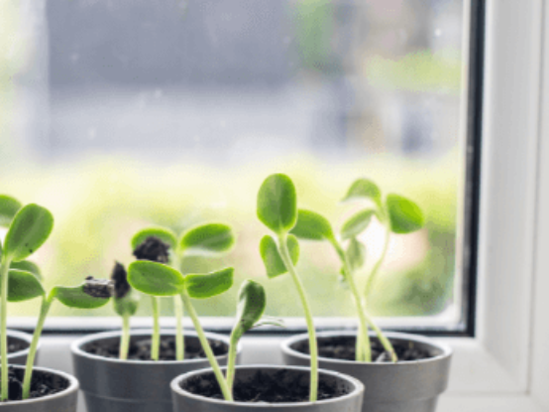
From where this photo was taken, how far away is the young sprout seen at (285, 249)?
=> About 494 millimeters.
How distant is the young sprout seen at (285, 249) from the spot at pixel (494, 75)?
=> About 163 millimeters.
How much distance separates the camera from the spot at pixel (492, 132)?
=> About 599 millimeters.
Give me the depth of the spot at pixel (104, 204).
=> About 650 millimeters.
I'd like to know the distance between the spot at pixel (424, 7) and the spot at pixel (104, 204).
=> About 170 millimeters.
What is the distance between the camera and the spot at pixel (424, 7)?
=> About 623 millimeters.
